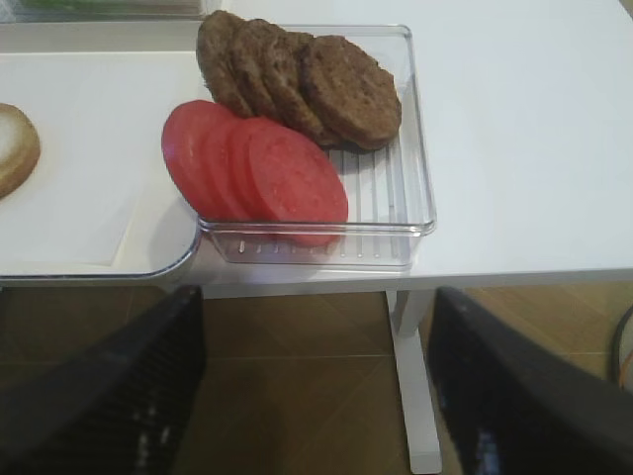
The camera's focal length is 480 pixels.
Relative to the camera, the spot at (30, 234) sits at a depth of 31.7 cm.
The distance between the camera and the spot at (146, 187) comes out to 34.0 cm.
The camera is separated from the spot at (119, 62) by 42.3 cm.
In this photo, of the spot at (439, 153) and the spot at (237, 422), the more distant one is the spot at (237, 422).
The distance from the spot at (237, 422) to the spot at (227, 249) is 83.4 cm.
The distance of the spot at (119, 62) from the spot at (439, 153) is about 28.5 cm.
